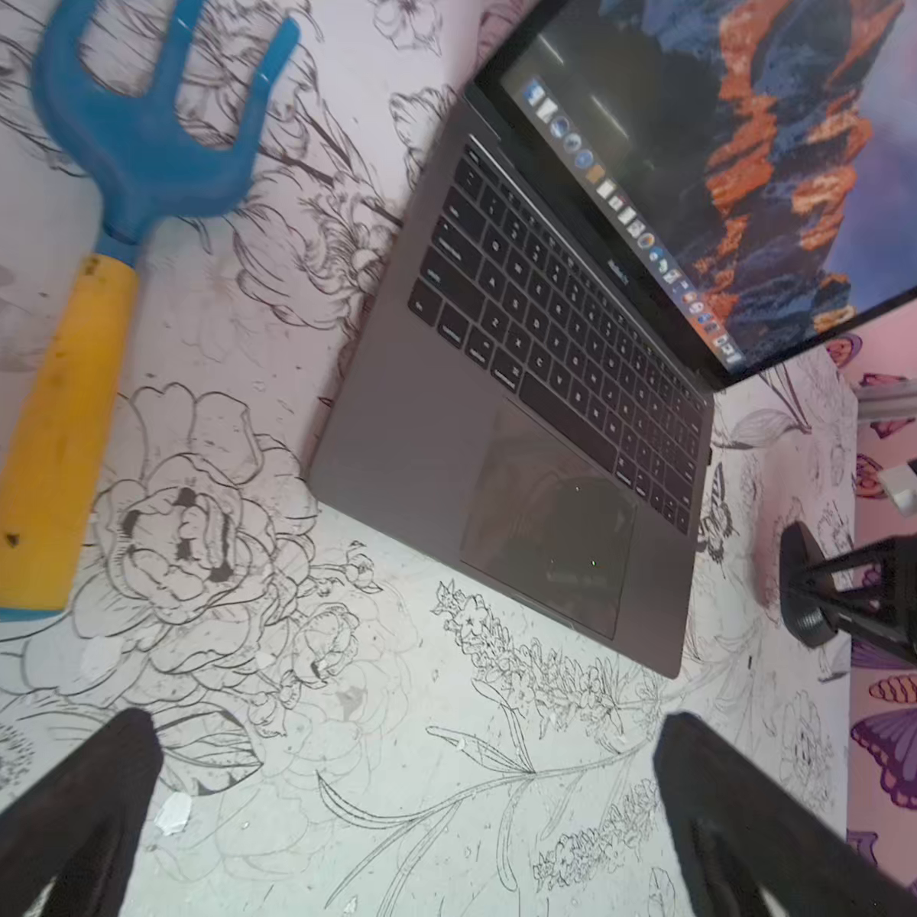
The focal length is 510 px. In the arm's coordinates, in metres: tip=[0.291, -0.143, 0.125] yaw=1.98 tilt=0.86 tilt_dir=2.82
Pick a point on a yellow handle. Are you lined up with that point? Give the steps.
Yellow handle: pixel (74, 380)
Going straight down, the gripper lands at: (214, 634)
Offset right in the picture ~ -0.050 m
Offset up in the picture ~ 0.076 m
Picture right, in the arm's axes = (cos(yaw), sin(yaw)) = (cos(1.98), sin(1.98)) = (-0.398, 0.917)
Picture up, in the arm's axes = (-sin(yaw), cos(yaw)) = (-0.917, -0.398)
Move = offset right * picture right + offset up * picture up = -0.050 * (-0.398, 0.917) + 0.076 * (-0.917, -0.398) = (-0.050, -0.076) m
New position = tip + move = (0.291, -0.143) + (-0.050, -0.076) = (0.241, -0.219) m
Distance to move = sqrt((-0.050)**2 + (-0.076)**2) = 0.091 m
Lined up (within 0.02 m)? 0.091 >= 0.02, so no
